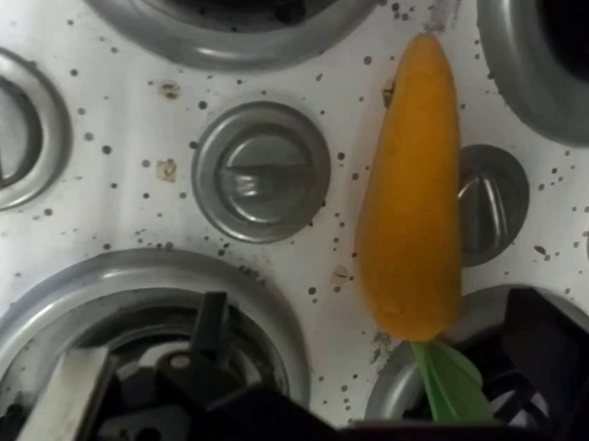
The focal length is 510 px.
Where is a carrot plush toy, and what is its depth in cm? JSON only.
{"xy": [415, 195], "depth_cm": 20.2}
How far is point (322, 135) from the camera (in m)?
0.207
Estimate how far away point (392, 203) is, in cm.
20.4
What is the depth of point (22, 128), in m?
0.178
